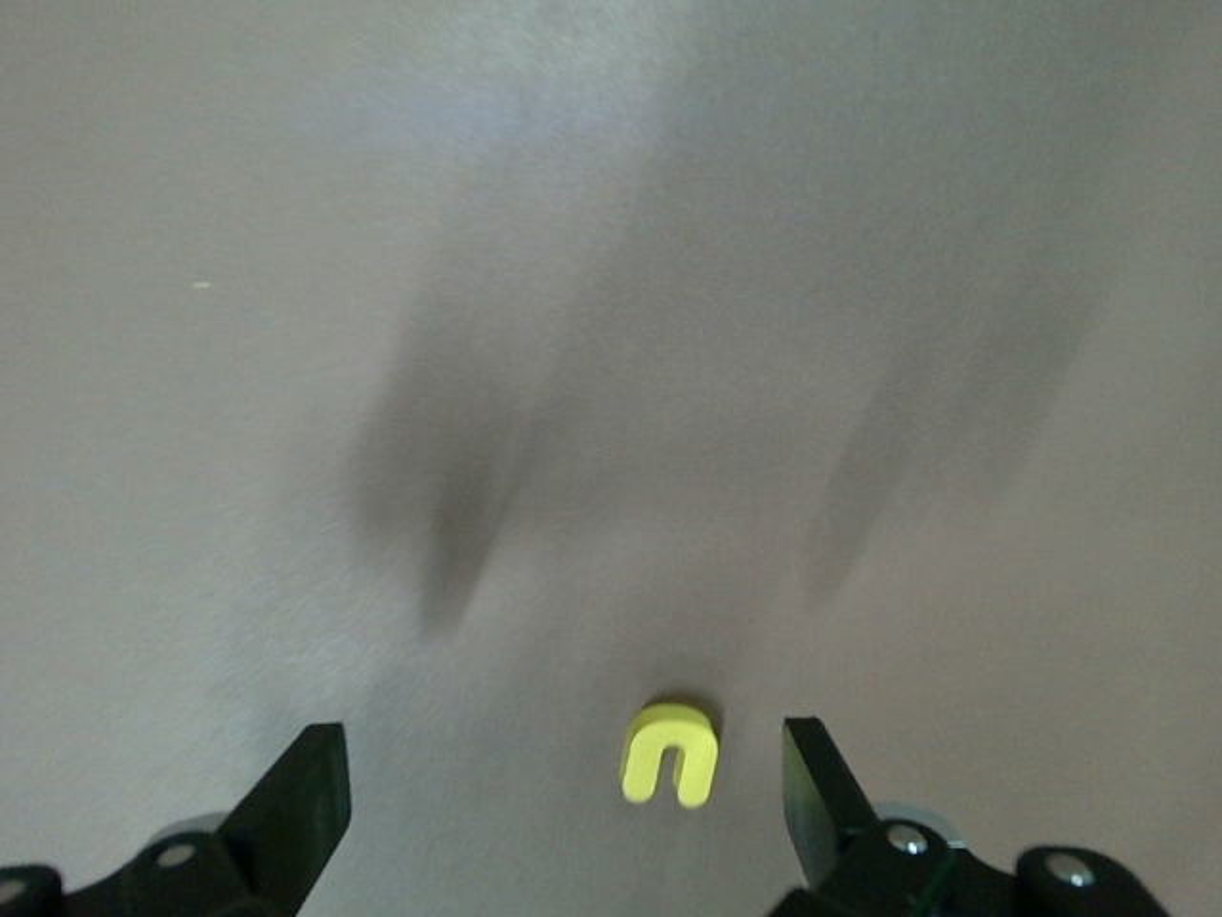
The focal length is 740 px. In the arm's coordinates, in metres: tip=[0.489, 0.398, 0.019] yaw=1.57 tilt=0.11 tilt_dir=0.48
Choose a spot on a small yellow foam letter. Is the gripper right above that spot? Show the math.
Small yellow foam letter: at (663, 726)
Spot straight below the gripper: (567, 678)
Gap right in the picture ≈ 0.023 m
Gap up in the picture ≈ -0.010 m
Picture right, in the arm's axes = (cos(yaw), sin(yaw)) = (cos(1.57), sin(1.57)) = (0.001, 1.000)
Picture up, in the arm's axes = (-sin(yaw), cos(yaw)) = (-1.000, 0.001)
Move = gap right × picture right + gap up × picture up = 0.023 × (0.001, 1.000) + (-0.010) × (-1.000, 0.001) = (0.010, 0.023) m
Goal = tip + move = (0.489, 0.398) + (0.010, 0.023) = (0.499, 0.421) m
Length of the move = √(0.010² + 0.023²) = 0.025 m
Lined up (within 0.02 m)? 0.025 ≥ 0.02, so no
